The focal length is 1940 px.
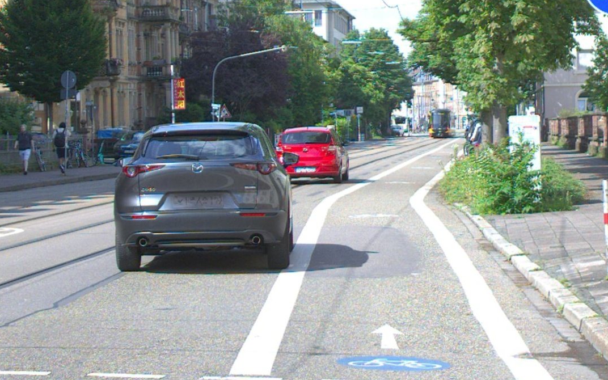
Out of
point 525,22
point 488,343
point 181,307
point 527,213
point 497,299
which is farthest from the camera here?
point 525,22

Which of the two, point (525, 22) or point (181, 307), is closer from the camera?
point (181, 307)

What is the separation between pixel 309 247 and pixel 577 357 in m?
9.34

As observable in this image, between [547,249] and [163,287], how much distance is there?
19.5 feet

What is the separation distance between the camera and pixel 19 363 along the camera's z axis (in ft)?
39.7

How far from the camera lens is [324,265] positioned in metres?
20.2

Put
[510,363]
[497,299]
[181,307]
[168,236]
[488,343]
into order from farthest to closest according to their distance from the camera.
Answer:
[168,236] → [497,299] → [181,307] → [488,343] → [510,363]

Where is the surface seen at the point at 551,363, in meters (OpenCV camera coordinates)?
(1.60, 1.12, 12.67)

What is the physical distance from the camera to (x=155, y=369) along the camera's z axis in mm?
11950

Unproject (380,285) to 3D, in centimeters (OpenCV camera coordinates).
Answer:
(70, 87, 1793)

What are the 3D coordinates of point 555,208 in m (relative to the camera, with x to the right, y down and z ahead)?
(3.89, 0.28, 30.17)

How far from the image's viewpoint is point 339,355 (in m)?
12.8

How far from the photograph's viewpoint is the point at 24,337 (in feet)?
45.0

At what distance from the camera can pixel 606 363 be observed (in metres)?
12.8

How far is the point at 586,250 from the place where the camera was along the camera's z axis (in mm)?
21770

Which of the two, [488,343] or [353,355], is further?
[488,343]

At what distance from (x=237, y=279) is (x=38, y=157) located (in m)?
48.5

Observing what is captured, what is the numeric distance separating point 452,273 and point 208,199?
103 inches

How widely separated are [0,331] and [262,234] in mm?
5157

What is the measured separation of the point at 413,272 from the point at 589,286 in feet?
8.44

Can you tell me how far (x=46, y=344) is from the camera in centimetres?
1327

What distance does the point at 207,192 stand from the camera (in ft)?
62.3

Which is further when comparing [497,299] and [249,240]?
[249,240]
